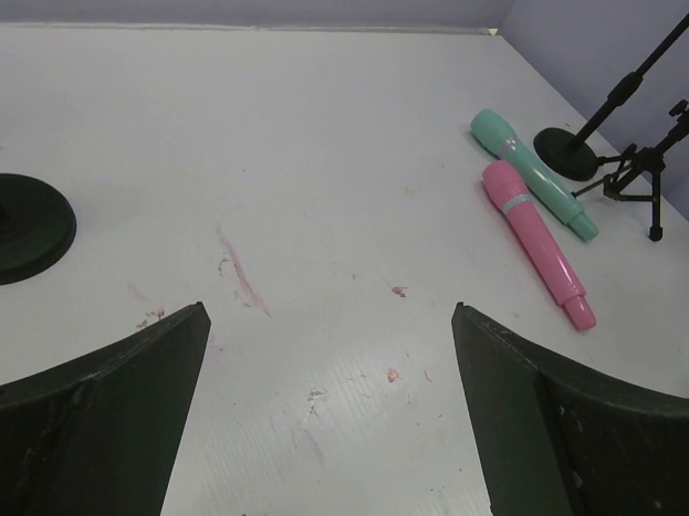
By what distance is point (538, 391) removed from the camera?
83 mm

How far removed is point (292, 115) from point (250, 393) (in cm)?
36.4

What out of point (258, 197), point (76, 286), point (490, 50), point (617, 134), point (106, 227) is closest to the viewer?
point (76, 286)

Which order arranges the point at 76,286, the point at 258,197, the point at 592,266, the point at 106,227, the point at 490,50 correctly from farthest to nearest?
the point at 490,50, the point at 592,266, the point at 258,197, the point at 106,227, the point at 76,286

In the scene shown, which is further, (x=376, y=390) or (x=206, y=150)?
(x=206, y=150)

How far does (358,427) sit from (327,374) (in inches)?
2.01

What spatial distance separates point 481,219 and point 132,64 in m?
0.477

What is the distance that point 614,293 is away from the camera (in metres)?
0.543

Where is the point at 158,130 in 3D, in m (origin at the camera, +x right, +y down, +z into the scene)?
(-0.208, -0.142, 0.484)

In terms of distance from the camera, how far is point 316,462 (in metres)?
0.334

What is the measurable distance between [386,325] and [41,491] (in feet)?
1.195

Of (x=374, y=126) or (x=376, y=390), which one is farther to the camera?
(x=374, y=126)

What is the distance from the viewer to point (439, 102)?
0.684 metres

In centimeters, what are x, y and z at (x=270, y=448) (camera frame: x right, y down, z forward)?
(-5.7, 14.6, 33.0)

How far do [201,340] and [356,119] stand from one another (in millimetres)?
505

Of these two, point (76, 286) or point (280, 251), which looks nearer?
point (76, 286)

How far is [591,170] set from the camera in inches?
26.47

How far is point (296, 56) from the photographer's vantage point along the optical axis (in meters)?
0.644

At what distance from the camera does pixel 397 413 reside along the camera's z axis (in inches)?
14.72

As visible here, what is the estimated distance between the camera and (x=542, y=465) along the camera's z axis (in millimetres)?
82

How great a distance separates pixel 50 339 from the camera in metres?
0.331

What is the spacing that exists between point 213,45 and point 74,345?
0.455 metres

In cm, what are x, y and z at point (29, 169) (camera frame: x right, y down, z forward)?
(-30.0, -8.4, 41.0)
